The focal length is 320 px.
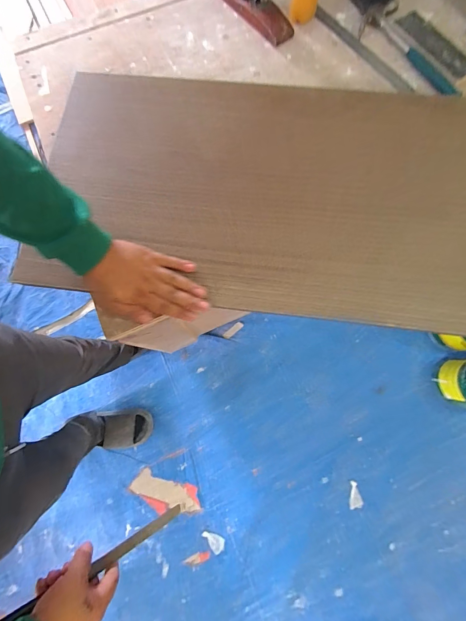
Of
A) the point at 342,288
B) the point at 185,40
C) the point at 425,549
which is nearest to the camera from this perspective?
the point at 342,288

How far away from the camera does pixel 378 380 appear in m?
1.262

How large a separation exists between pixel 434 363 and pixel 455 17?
1.064 m

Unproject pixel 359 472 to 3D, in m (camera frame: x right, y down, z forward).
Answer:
(0.412, 0.523, 1.195)

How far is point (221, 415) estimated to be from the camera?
1188mm

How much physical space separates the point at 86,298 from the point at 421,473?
133.9cm

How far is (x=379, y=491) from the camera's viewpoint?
3.938ft

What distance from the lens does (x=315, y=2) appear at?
538 mm

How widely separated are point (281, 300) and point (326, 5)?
0.609 metres

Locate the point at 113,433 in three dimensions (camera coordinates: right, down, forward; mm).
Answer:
(-418, 406, 1123)

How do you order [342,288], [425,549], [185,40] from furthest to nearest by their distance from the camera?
[425,549] > [185,40] > [342,288]

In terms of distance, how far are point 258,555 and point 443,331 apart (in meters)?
1.028

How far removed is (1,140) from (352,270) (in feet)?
1.577

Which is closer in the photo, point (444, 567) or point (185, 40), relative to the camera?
point (185, 40)

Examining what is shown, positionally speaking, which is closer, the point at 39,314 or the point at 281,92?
the point at 281,92

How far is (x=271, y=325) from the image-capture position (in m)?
1.248

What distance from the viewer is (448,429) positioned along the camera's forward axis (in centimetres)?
124.1

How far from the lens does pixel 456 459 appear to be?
1.224 m

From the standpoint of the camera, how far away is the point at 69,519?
110.9cm

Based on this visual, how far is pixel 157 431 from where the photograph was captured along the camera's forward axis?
116.7cm

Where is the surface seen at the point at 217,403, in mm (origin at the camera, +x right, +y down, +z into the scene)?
(-63, 314, 1195)

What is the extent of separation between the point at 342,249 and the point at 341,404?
2.816 ft

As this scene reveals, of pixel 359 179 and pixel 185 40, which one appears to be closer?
pixel 359 179
